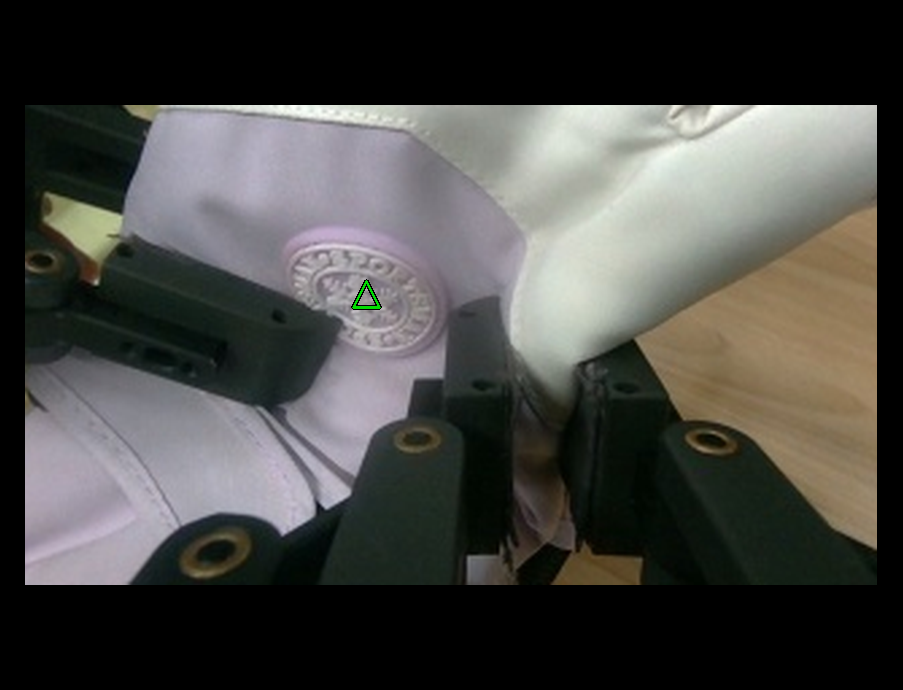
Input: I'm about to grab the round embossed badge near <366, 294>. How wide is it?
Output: About 1.6 cm
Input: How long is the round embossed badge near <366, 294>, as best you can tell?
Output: About 2.7 cm
